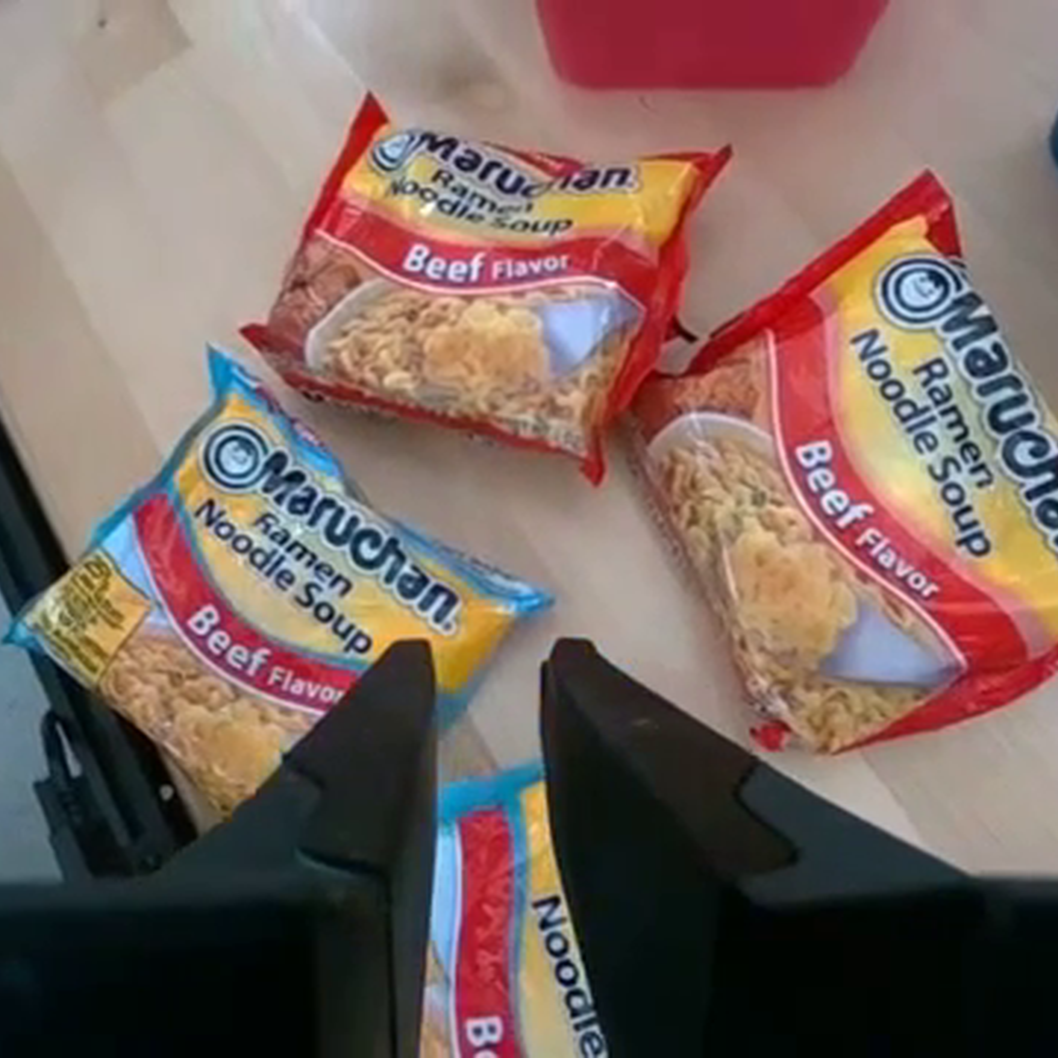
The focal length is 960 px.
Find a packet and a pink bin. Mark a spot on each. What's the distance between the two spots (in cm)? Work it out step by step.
Packet: at (483, 280), depth ~ 29.7 cm
Pink bin: at (762, 45), depth ~ 32.6 cm
Gap in the image plane ~ 13.2 cm
Depth gap = 32.6 - 29.7 = 2.9 cm
Straight-line distance = sqrt(gap in the image plane**2 + depth gap**2) = sqrt(13.2**2 + 2.9**2) = 13.5 cm
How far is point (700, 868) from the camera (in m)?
0.067
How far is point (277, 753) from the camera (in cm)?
28.3
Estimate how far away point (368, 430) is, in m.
0.342
